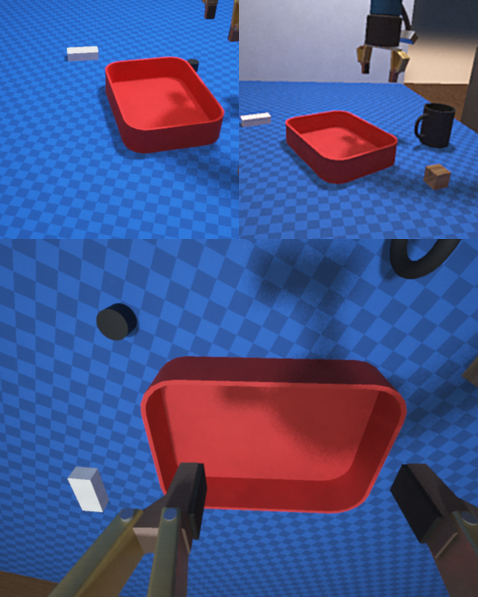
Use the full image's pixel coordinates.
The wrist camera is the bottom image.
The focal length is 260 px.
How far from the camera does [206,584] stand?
56.9cm

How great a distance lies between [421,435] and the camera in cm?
30.3

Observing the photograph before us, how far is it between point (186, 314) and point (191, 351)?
0.117 ft

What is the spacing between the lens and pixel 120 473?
363 millimetres

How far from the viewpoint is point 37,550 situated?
0.509 m

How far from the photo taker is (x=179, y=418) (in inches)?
11.74

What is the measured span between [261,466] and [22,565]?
593 millimetres

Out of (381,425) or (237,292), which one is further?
(381,425)

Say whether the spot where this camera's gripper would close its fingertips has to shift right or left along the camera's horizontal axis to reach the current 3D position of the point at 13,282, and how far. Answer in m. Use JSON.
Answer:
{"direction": "left", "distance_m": 0.221}

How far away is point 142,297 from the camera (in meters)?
0.226

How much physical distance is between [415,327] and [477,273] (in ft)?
0.175

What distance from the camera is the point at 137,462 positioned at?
34.9cm

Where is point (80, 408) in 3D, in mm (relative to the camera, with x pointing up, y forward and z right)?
(11, 299, -183)

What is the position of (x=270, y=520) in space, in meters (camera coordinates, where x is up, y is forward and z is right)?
(-0.166, 0.417, 0.051)

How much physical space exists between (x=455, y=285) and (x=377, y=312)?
0.196ft

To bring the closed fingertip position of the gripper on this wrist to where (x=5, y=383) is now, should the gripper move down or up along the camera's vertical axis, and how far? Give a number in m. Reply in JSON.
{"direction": "up", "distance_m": 0.064}

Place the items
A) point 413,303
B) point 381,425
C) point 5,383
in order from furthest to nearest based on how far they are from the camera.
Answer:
1. point 5,383
2. point 381,425
3. point 413,303

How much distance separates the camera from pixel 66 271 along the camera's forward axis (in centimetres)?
21.6

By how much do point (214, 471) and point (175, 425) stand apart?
0.087 meters

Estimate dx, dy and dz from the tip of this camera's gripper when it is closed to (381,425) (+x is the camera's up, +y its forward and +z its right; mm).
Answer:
(18, 145, 117)

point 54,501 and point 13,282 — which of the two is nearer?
point 13,282

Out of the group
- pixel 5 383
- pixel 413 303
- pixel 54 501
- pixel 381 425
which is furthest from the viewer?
pixel 54 501

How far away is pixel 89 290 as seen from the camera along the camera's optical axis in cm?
22.4

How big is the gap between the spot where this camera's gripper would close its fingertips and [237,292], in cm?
17.2

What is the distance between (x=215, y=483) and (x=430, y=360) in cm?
27.7

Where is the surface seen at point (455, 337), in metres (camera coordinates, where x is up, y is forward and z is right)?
(0.073, 0.235, 0.198)

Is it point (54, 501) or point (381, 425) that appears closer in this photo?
point (381, 425)
